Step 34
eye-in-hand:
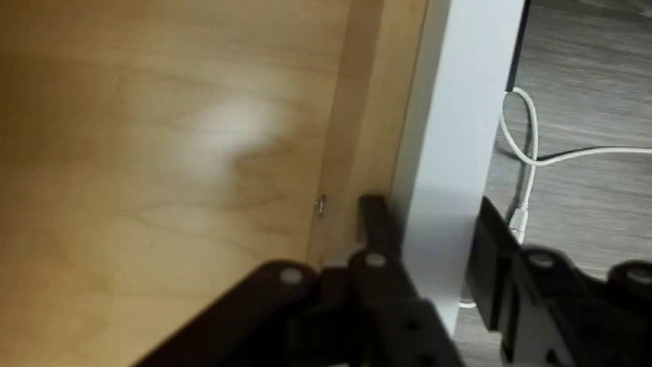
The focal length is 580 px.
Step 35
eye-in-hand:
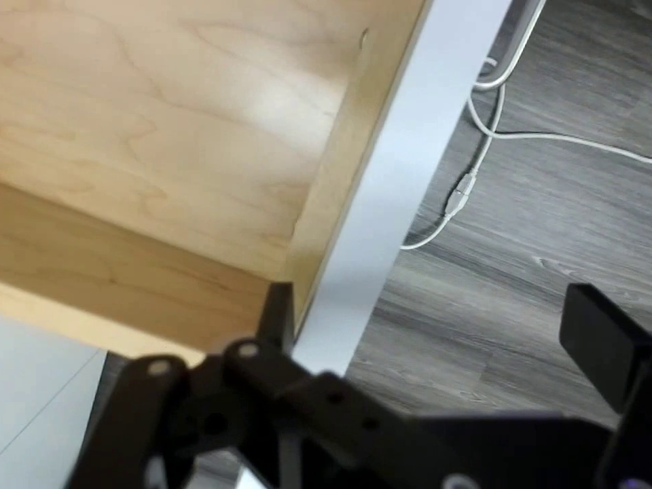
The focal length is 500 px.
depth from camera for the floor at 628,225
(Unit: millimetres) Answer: 980
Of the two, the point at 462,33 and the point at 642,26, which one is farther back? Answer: point at 642,26
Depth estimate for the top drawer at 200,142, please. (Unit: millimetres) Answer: 238
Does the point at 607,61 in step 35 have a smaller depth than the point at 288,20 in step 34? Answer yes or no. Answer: no
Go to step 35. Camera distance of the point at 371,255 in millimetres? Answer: 152
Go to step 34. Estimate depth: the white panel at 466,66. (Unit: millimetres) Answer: 148
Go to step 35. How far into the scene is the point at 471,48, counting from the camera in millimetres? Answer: 132
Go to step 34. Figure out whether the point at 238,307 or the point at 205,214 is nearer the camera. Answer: point at 238,307
